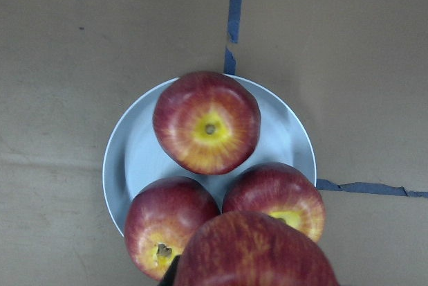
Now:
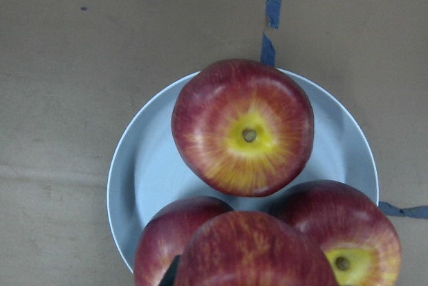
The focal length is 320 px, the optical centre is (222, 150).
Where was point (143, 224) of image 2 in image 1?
[131, 199]
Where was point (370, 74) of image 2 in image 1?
[311, 79]
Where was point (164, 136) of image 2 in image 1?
[148, 129]
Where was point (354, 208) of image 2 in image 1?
[287, 181]
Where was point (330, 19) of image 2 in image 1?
[278, 36]
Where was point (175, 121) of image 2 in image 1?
[155, 119]
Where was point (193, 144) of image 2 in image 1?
[168, 136]
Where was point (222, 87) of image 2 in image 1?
[189, 94]
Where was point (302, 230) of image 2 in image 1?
[249, 198]
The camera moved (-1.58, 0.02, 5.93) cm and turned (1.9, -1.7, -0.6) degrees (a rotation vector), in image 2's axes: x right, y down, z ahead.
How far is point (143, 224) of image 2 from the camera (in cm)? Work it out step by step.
Match in image 1: (131, 199)
Lens distortion: small
With the camera's turn undone = (131, 199) rotated by (-1.9, 1.7, 0.6) degrees = (140, 209)
Shift in y = 209 − 224 = -15 px
Pixels from centre = 209 − 150 = 59 px
Depth = (focal length × move down − pixels from centre × move ahead) ÷ shift = (320 × 0.02 − 59 × 5.93) ÷ (-15) = (6.4 − 349.87) ÷ (-15) = -343.47 ÷ (-15) = 22.9 cm
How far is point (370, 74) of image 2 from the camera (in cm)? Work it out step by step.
Match in image 1: (311, 79)
Lens distortion: small
With the camera's turn undone = (311, 79) rotated by (-1.9, 1.7, 0.6) degrees = (321, 90)
Shift in x = 321 − 370 = -49 px
Pixels from centre = 321 − 222 = 99 px
Depth = (focal length × move right − pixels from centre × move ahead) ÷ shift = (320 × (-1.58) − 99 × 5.93) ÷ (-49) = (-505.6 − 587.07) ÷ (-49) = -1092.67 ÷ (-49) = 22.3 cm
